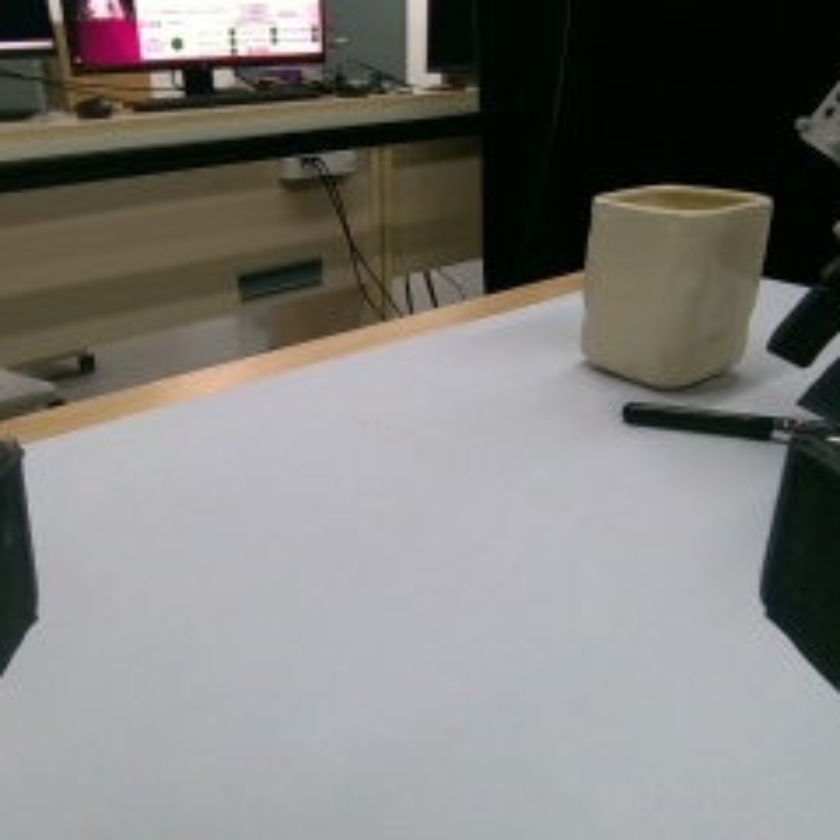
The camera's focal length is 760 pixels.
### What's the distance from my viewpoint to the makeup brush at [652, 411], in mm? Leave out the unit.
416

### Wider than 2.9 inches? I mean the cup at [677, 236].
Yes

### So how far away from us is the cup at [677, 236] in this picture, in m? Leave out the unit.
0.416

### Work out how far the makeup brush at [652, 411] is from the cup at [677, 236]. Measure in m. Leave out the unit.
0.097

